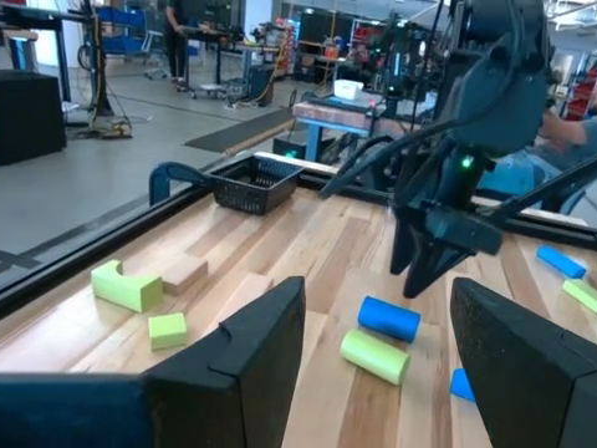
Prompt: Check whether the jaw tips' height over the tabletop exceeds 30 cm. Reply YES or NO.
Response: NO

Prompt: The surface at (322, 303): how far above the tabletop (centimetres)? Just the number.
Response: 0.0

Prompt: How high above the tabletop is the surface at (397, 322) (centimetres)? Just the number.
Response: 2.4

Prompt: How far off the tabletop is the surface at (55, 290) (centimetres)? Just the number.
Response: 0.0

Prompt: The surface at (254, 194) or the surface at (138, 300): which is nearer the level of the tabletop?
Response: surface at (138, 300)

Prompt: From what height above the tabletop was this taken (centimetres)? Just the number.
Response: 27.1

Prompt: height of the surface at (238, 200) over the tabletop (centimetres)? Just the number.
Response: 2.1

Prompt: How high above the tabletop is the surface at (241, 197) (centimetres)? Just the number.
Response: 2.8

